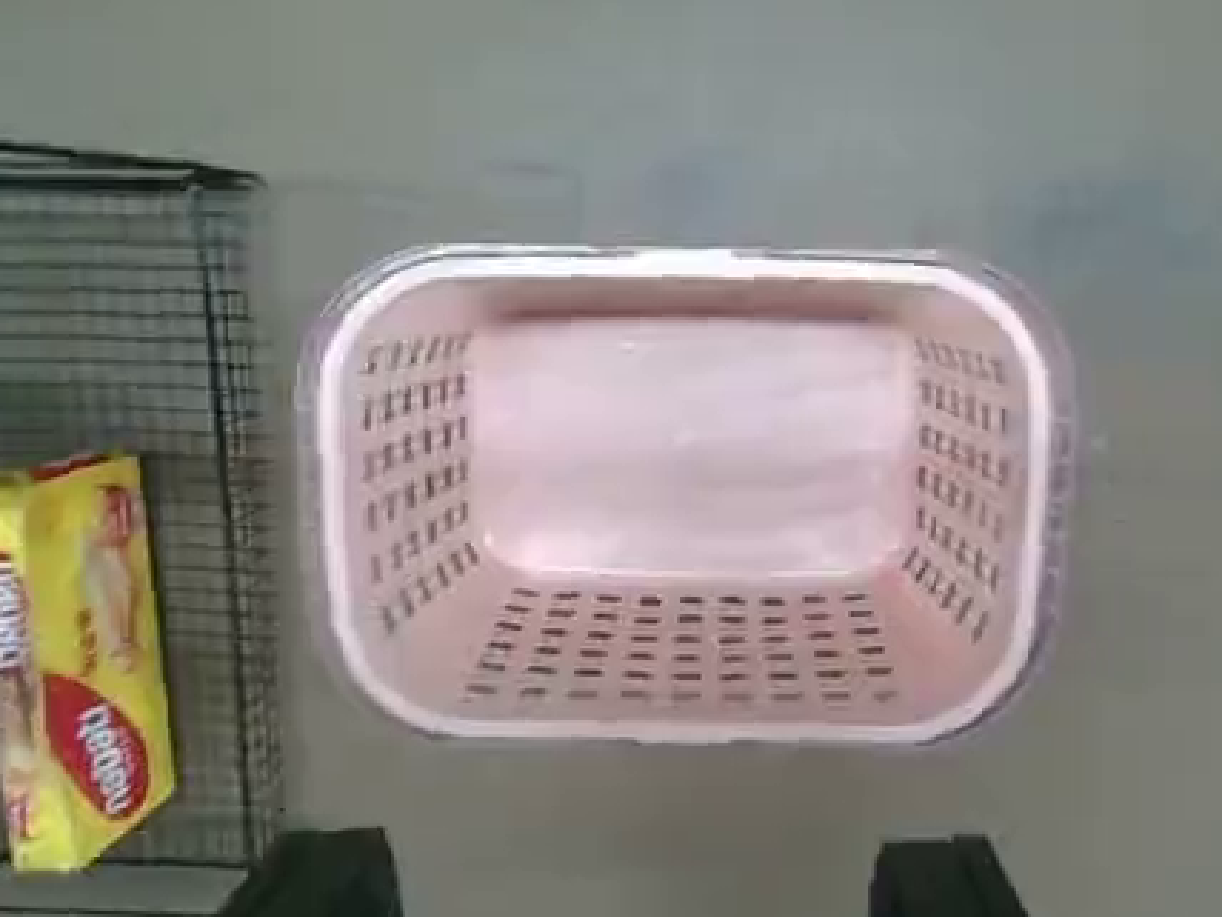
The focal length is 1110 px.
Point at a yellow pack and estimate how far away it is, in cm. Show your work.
Position in the image: (64, 661)
Endpoints: (46, 468), (101, 855)
Apparent span = √((101 - 46)² + (855 - 468)²) = 391 px
Actual span ≈ 20.4 cm
Distance = focal length × actual span / apparent span = 1110 × 20.4 / 391 = 57.9 cm
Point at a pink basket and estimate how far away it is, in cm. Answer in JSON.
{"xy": [695, 641], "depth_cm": 54.8}
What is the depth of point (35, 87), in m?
0.565
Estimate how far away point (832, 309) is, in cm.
57.3
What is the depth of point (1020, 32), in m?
0.555
